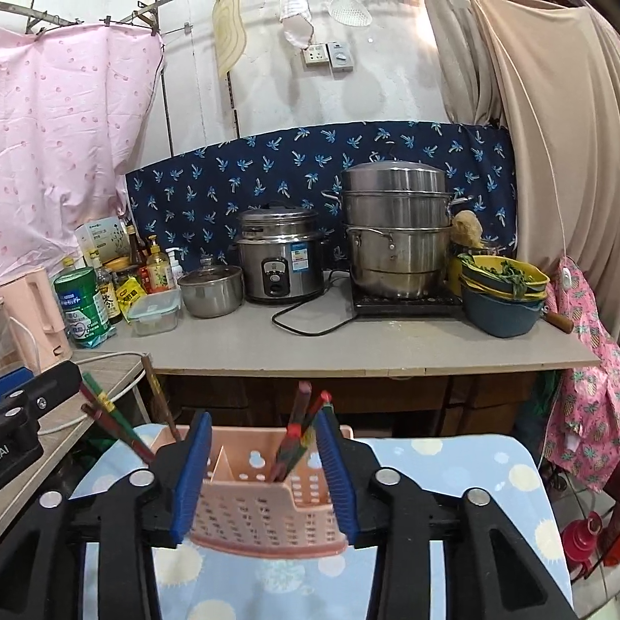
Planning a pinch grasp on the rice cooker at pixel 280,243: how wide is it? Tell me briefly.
I'd put it at 223 millimeters.
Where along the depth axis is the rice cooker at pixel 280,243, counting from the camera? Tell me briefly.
The depth is 792 millimeters.
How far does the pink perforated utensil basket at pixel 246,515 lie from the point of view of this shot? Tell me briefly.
It's 255 millimeters away.
